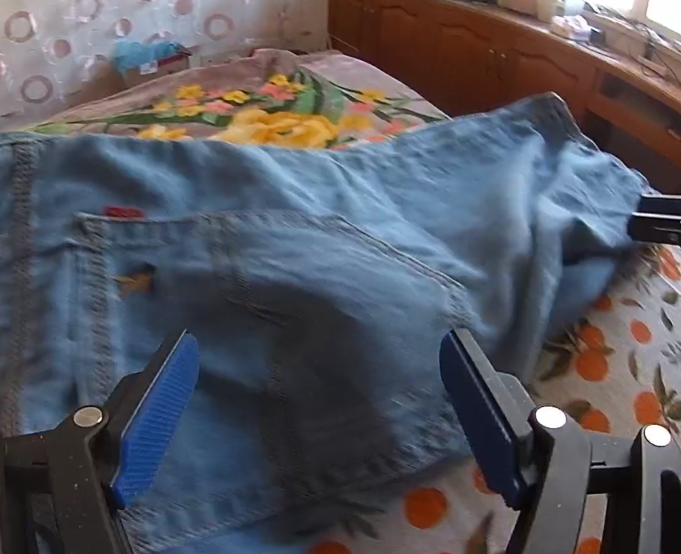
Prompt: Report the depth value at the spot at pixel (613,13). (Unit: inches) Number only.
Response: 40.7

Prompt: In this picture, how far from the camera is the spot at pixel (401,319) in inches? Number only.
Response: 6.0

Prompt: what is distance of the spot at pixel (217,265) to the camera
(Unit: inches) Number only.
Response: 6.3

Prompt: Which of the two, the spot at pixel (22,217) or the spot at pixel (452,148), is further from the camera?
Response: spot at pixel (452,148)

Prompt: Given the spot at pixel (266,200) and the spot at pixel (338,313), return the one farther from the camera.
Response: spot at pixel (266,200)

